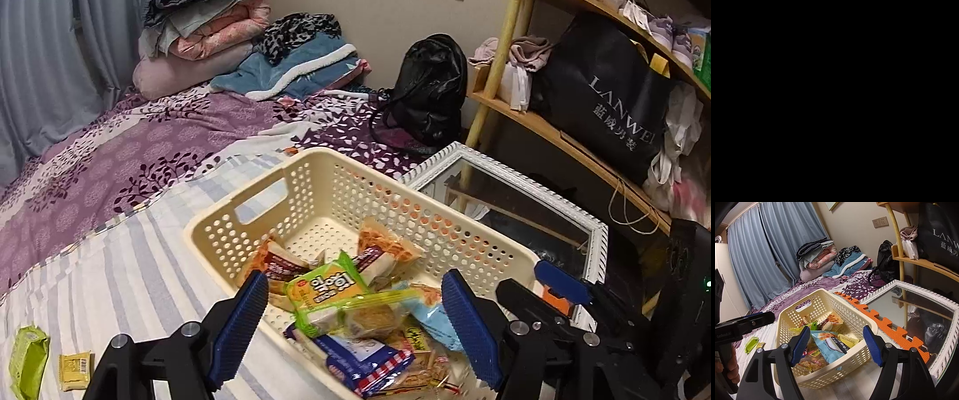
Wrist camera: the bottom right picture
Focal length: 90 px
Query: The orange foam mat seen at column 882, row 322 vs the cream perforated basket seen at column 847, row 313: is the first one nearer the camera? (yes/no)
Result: No
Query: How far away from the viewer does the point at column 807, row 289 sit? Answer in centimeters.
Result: ~104.1 cm
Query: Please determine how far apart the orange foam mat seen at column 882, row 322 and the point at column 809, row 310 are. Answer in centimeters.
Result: ~26.1 cm
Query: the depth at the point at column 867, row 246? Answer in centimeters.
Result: ~86.6 cm
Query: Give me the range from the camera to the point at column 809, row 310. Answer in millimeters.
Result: ~349 mm
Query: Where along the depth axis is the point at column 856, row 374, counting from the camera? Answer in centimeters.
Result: ~15.1 cm
